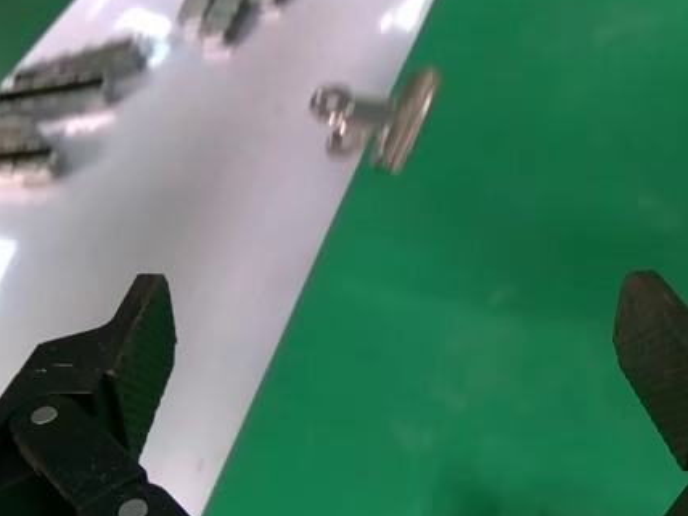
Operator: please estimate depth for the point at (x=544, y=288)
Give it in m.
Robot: The camera is 0.300 m from the point at (x=544, y=288).
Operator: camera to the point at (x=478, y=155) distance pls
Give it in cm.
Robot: The point at (x=478, y=155) sits about 35.2 cm away.
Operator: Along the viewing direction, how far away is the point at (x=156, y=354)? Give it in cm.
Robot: Roughly 14.3 cm from the viewpoint.
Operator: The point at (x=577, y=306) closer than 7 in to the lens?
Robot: no
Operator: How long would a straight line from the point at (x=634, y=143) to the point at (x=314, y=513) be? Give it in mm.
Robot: It's about 225 mm.
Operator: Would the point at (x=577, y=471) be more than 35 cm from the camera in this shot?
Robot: no
